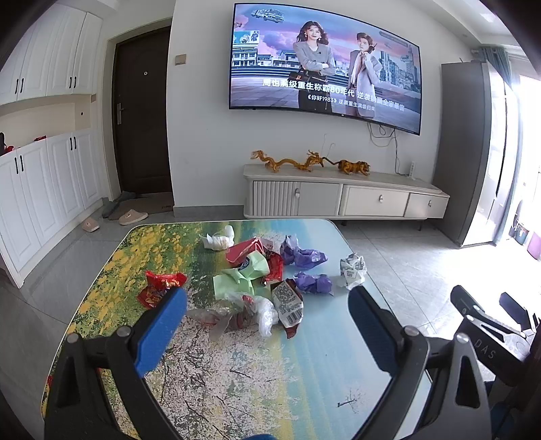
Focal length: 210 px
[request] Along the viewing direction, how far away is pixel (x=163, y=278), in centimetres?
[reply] 28.2
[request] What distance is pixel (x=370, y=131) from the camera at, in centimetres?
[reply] 136.9
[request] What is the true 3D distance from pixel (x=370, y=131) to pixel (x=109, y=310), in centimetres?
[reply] 179.5
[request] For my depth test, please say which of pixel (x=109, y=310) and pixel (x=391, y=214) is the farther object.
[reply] pixel (x=391, y=214)
